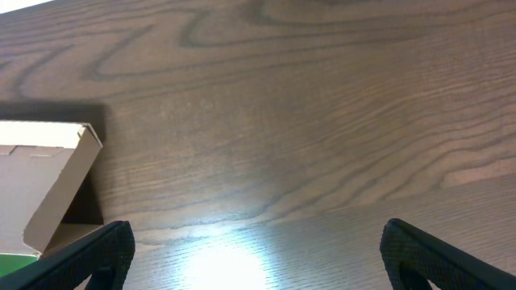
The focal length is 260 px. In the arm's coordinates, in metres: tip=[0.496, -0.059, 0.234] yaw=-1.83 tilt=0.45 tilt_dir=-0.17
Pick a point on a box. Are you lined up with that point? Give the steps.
Box: pixel (49, 150)
Going straight down, the gripper lands at: (263, 174)
Gap right in the image ≈ -0.271 m
Gap up in the image ≈ 0.027 m
Image right, in the arm's axes = (cos(yaw), sin(yaw)) = (cos(-1.83), sin(-1.83)) = (-0.256, -0.967)
Image up, in the arm's axes = (-sin(yaw), cos(yaw)) = (0.967, -0.256)
Move = gap right × image right + gap up × image up = -0.271 × (-0.256, -0.967) + 0.027 × (0.967, -0.256) = (0.095, 0.255) m
New position = tip + move = (0.496, -0.059) + (0.095, 0.255) = (0.591, 0.196) m
Length of the move = √(0.095² + 0.255²) = 0.272 m
Lined up (within 0.02 m)? 0.272 ≥ 0.02, so no
